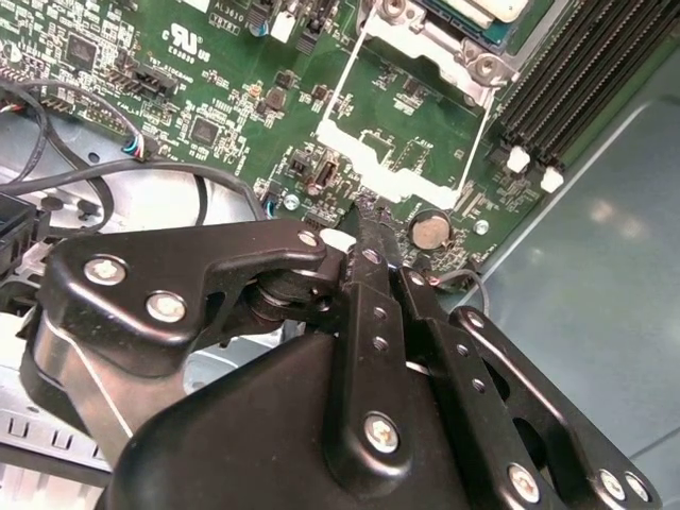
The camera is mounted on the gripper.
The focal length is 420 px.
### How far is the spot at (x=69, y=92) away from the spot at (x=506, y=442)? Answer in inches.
8.5 in

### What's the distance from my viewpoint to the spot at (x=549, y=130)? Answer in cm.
19.1 cm

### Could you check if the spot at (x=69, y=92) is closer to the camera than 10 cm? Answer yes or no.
no

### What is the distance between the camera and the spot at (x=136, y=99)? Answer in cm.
18.9 cm

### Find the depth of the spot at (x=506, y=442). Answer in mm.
73 mm

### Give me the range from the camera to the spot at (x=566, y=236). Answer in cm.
19.2 cm

